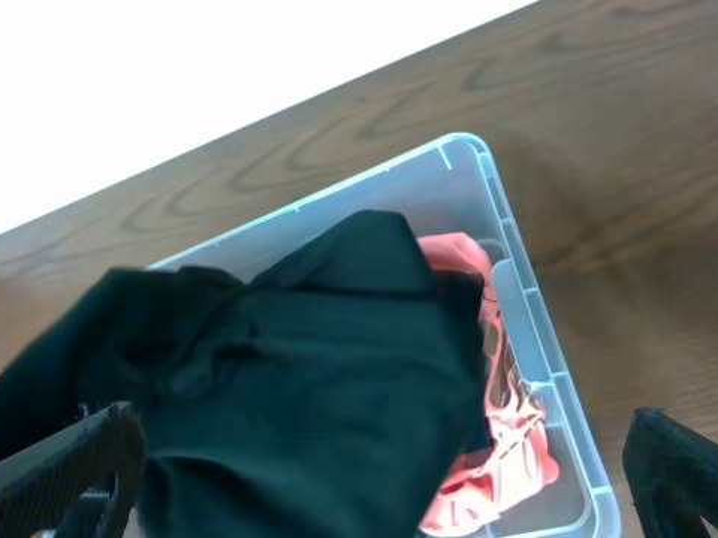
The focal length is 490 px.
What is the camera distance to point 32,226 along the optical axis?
88.1cm

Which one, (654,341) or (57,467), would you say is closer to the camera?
(57,467)

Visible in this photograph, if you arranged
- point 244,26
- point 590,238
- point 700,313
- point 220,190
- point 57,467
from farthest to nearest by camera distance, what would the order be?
point 220,190, point 244,26, point 590,238, point 700,313, point 57,467

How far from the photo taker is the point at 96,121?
2.273 ft

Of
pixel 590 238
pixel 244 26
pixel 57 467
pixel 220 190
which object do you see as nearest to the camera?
pixel 57 467

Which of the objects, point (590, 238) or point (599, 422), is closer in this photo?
point (599, 422)

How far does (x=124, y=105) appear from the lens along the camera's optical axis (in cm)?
67.0

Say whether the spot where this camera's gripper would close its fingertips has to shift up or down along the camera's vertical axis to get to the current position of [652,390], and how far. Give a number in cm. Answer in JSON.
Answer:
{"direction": "down", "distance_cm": 5.4}

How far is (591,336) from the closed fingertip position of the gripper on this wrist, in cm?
33.0

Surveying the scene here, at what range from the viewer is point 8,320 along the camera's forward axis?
782 mm

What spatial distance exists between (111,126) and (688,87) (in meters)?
0.71

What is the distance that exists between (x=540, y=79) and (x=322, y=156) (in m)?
0.27

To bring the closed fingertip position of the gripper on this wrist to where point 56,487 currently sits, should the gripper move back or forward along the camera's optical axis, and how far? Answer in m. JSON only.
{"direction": "back", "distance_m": 0.021}

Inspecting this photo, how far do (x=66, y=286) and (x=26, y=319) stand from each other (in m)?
0.09

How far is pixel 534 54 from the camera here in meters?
0.52

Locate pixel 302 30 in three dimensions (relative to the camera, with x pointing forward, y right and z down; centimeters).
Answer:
(57.9, -6.6, -28.4)

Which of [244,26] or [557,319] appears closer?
[557,319]

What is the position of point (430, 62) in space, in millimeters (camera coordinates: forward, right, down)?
(588, 88, -254)

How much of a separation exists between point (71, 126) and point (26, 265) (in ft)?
0.92

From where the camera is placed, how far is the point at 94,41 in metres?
0.58

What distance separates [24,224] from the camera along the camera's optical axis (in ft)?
2.95

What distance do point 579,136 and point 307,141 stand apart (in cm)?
33.3

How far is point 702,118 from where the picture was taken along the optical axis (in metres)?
0.40

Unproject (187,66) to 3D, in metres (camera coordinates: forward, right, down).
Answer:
(0.617, -0.214, -0.255)

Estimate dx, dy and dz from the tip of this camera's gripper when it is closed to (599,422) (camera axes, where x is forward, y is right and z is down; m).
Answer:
(0.251, 0.171, 0.078)

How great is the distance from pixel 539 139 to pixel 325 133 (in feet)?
0.89

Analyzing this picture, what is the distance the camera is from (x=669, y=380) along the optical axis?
13.18 inches
